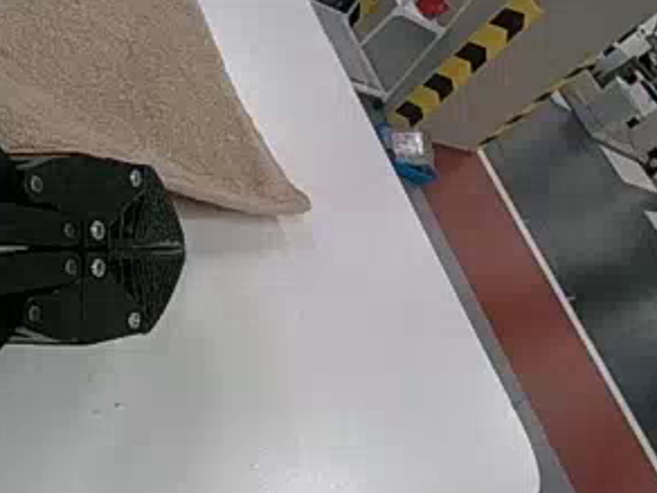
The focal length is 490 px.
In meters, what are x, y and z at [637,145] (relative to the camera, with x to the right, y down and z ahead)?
(4.715, -1.543, 7.207)

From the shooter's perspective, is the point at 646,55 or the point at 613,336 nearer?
the point at 613,336

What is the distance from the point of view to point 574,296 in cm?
285.9

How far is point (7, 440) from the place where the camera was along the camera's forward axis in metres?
0.17

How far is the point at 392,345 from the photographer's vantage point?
314mm

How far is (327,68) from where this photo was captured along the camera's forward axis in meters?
0.45

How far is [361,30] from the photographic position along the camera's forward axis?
244.9 cm

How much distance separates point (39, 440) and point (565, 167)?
4718 millimetres

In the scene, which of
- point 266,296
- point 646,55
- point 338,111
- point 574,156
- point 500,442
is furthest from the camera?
point 646,55

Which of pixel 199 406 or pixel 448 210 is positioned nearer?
pixel 199 406

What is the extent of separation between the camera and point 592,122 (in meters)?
5.93

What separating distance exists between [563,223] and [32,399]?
3.73m

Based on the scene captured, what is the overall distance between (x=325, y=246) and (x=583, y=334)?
2765 millimetres

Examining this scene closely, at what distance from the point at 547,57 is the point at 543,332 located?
4.304 ft

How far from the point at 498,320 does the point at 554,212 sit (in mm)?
1634

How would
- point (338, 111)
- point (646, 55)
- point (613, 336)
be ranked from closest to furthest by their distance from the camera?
point (338, 111)
point (613, 336)
point (646, 55)

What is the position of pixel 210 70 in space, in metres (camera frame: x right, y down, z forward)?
(-0.079, -0.118, 0.329)

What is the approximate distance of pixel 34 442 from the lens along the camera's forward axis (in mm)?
173

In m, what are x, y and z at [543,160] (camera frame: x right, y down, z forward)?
(1.762, -0.700, 3.922)

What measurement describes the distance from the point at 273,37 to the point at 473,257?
6.583ft

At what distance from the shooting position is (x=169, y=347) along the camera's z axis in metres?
0.22

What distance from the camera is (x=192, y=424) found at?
0.21 metres

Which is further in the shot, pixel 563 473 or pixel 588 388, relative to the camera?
pixel 588 388
